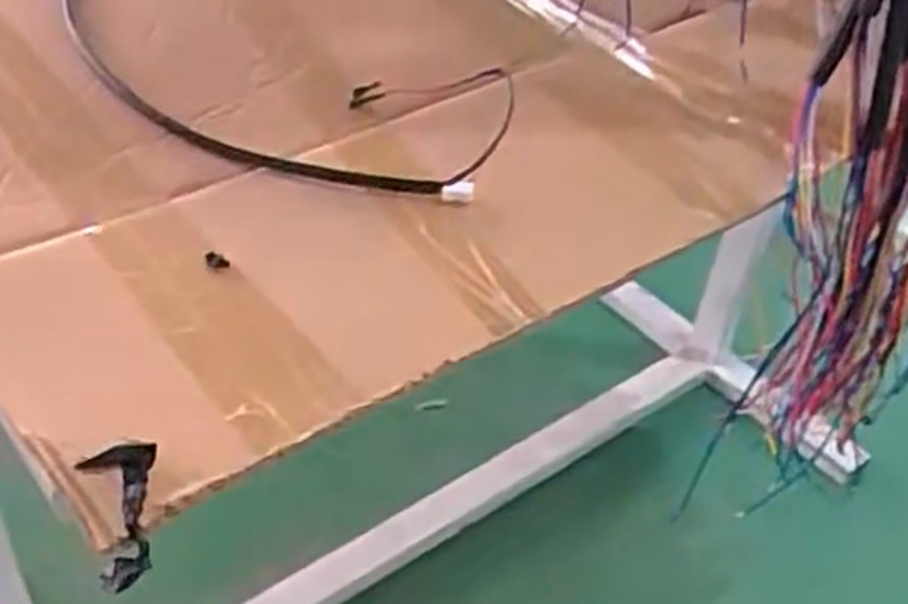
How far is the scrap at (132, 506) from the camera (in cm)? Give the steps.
Opposite edges: (115, 444), (115, 594)
True size ≈ 6.7 cm
Size in the image = 594 - 444 = 150 px
Focal length ≈ 1050 px
Depth = focal length × true size / size in the image = 1050 × 6.7 / 150 = 46.9 cm
